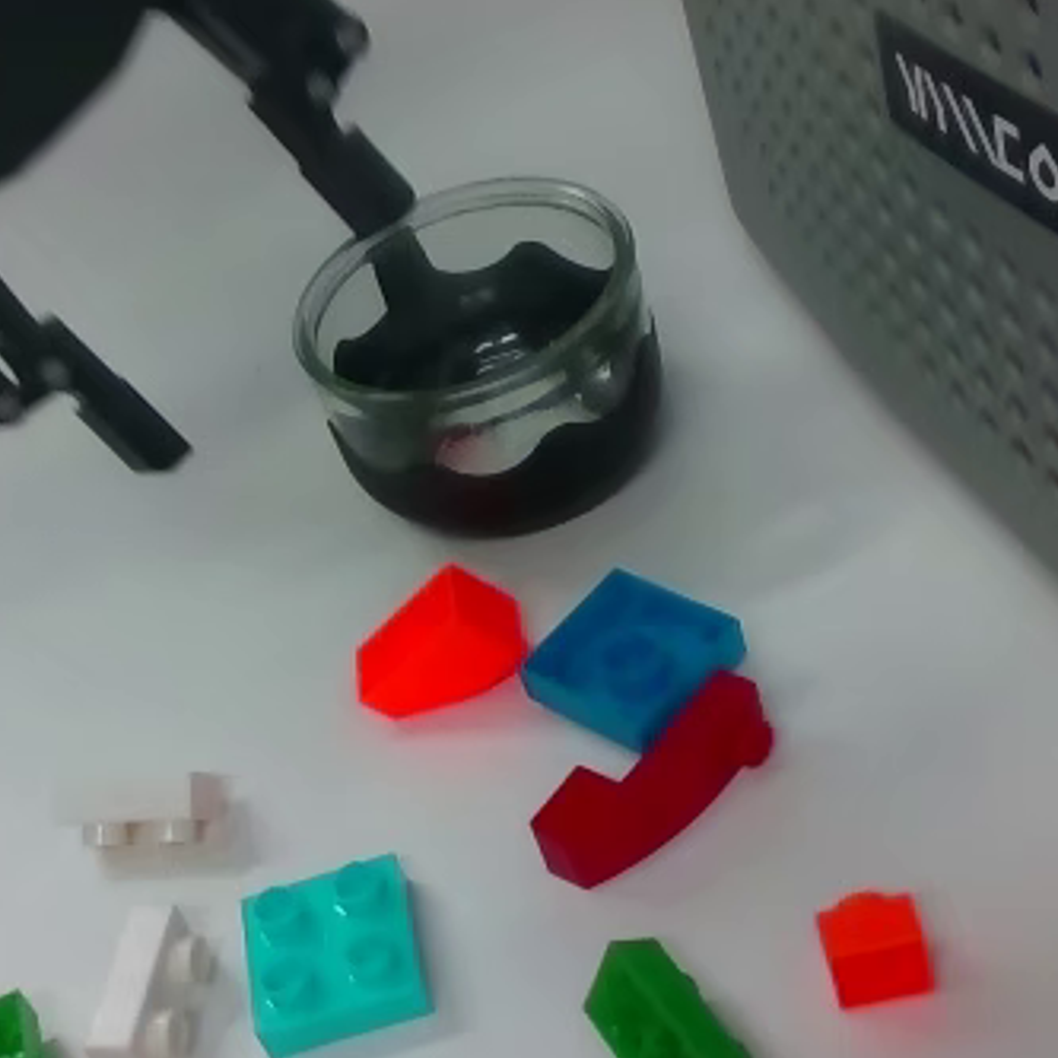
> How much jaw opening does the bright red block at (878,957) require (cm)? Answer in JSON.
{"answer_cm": 1.6}
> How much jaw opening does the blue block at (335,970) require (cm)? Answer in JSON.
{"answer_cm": 3.2}
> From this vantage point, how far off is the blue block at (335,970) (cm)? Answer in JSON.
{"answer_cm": 35.2}
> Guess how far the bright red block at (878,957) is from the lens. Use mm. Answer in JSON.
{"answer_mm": 315}
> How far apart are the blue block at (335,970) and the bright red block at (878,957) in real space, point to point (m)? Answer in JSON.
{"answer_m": 0.096}
